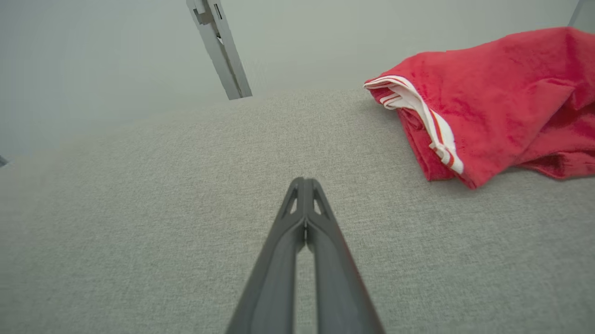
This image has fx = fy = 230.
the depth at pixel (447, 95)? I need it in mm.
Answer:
196mm.
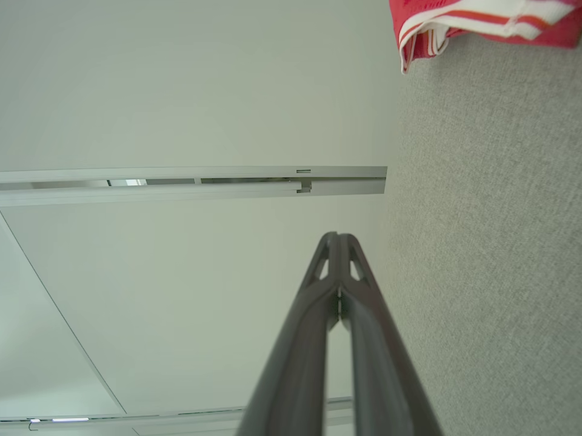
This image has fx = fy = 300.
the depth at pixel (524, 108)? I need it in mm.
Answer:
143mm.
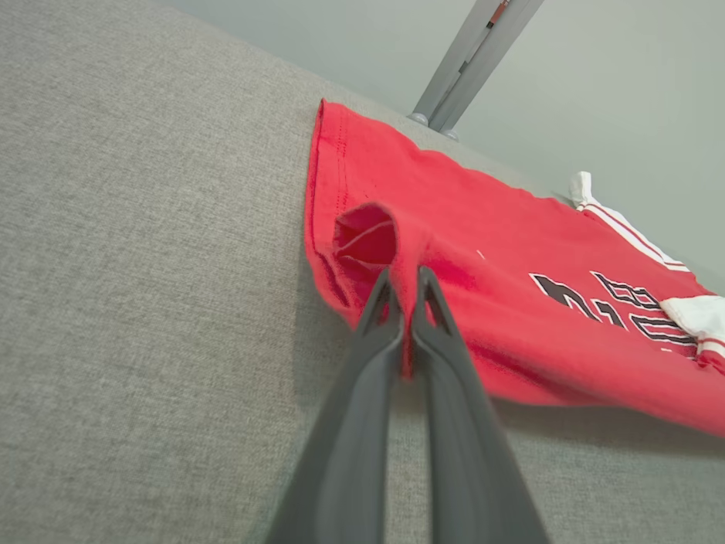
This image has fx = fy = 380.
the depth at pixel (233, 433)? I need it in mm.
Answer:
135mm.
